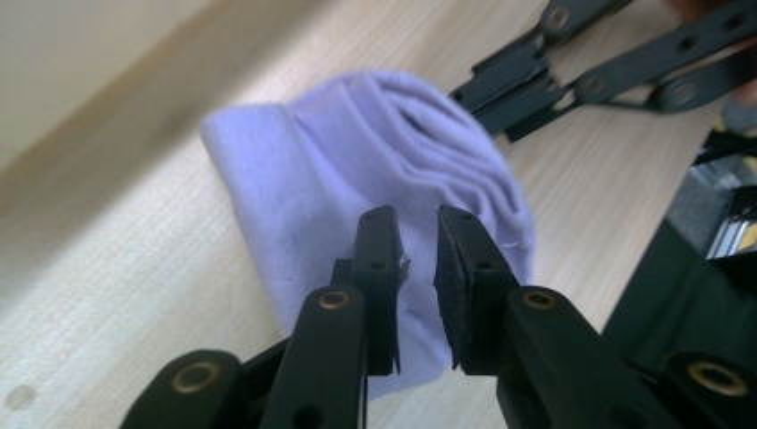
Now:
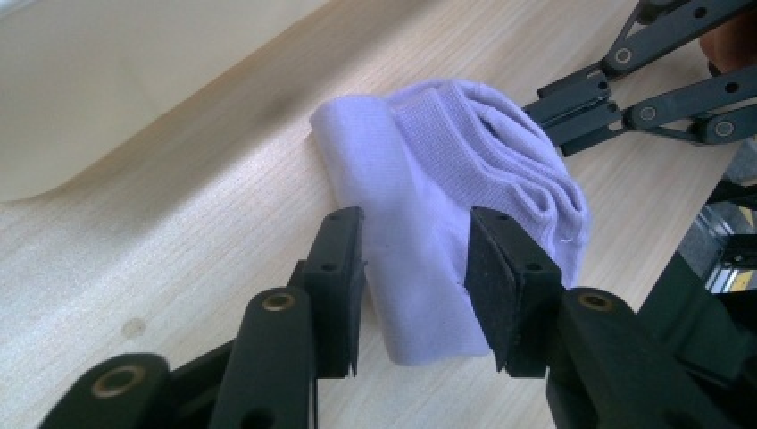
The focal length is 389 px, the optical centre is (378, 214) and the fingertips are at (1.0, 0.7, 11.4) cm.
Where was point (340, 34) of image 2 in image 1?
[241, 32]
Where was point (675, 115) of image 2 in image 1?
[627, 83]
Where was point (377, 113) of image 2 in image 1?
[268, 124]
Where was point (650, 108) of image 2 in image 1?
[598, 77]
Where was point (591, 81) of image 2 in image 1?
[530, 50]
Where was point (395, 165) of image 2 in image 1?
[296, 182]
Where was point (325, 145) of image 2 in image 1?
[220, 165]
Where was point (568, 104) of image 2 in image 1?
[503, 82]
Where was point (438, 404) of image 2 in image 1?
out of view
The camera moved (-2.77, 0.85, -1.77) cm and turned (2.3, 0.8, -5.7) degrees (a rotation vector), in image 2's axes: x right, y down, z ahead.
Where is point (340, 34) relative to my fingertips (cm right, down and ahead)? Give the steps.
In image 1: (241, 32)
Lens distortion: small
Without the rotation = (241, 32) rotated by (-2.3, -0.8, 5.7) degrees = (255, 37)
Disparity in x = 255 − 340 = -85 px
Pixels from centre = 255 − 378 = -123 px
Depth = (focal length × move right − pixels from centre × move ahead) / disparity = (389 × (-2.77) − (-123) × (-1.77)) / (-85) = (-1077.53 − 217.71) / (-85) = -1295.24 / (-85) = 15.2 cm
Right of the camera = (x − centre x) × depth / focal length = (340 − 378) × 15.2 / 389 = -1.5 cm
Down from the camera = (y − centre y) × depth / focal length = (34 − 214) × 15.2 / 389 = -7.0 cm
From the fingertips = (right, down, depth) − fingertips = (-1.5, -7.0, 15.2) − (1.0, 0.7, 11.4) = (-2.5, -7.7, 3.8) cm
If I closed now, would that point be between the fingertips? no
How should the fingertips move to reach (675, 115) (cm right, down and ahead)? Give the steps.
In image 1: (627, 83)
Lens distortion: small
Without the rotation = (627, 83) rotated by (-2.3, -0.8, 5.7) degrees = (627, 126)
Disparity in x = 627 − 675 = -48 px
Pixels from centre = 627 − 378 = 249 px
Depth = (focal length × move right − pixels from centre × move ahead) / disparity = (389 × (-2.77) − 249 × (-1.77)) / (-48) = (-1077.53 − (-440.73)) / (-48) = -636.8 / (-48) = 13.3 cm
Right of the camera = (x − centre x) × depth / focal length = (675 − 378) × 13.3 / 389 = 10.2 cm
Down from the camera = (y − centre y) × depth / focal length = (115 − 214) × 13.3 / 389 = -3.4 cm
From the fingertips = (right, down, depth) − fingertips = (10.2, -3.4, 13.3) − (1.0, 0.7, 11.4) = (9.2, -4.1, 1.9) cm
If I closed now, would that point be between the fingertips? no
